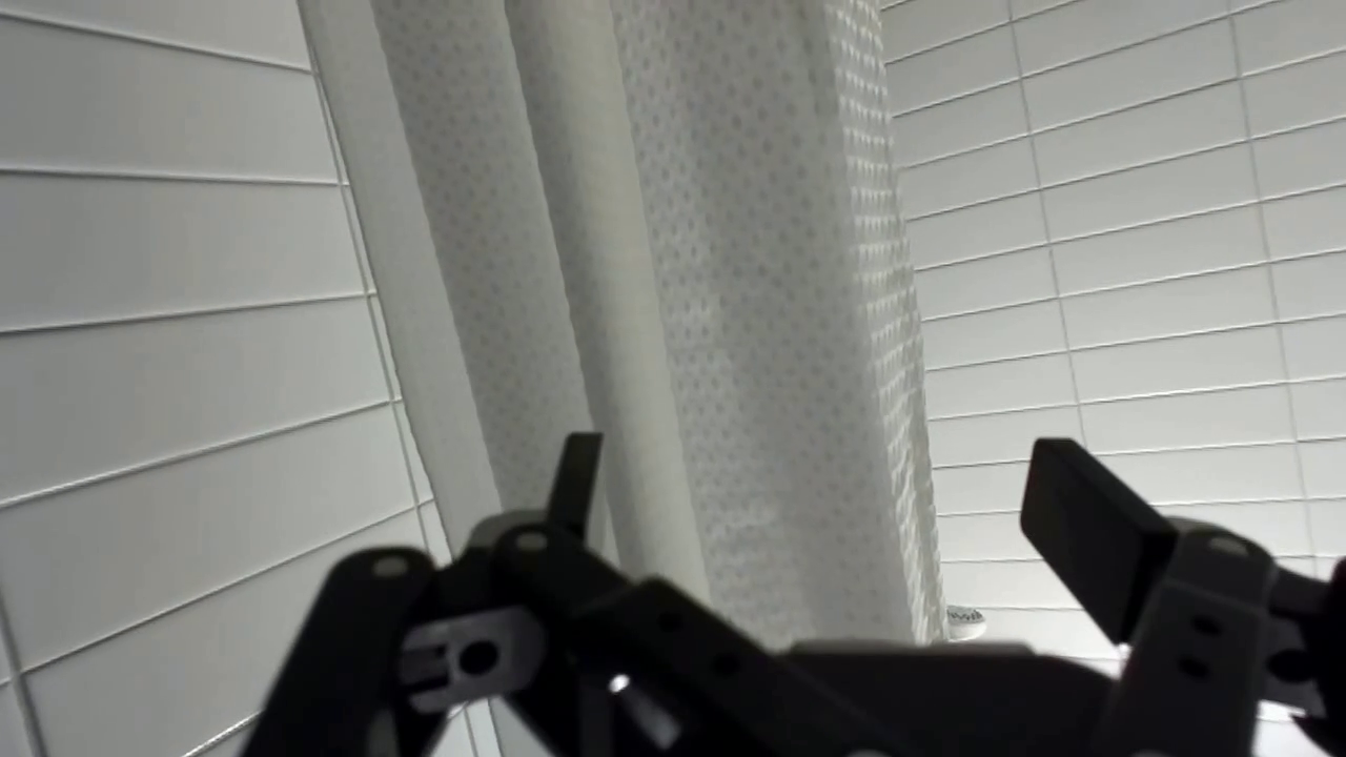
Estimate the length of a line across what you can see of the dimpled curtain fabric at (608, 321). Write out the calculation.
Real span: about 22.5 cm
Opposite edges: (391, 340), (913, 295)
Span in pixels = sqrt((913 - 391)^2 + (340 - 295)^2) = 524 px
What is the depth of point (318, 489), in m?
0.477
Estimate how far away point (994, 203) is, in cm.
109.8
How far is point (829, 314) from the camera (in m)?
0.241
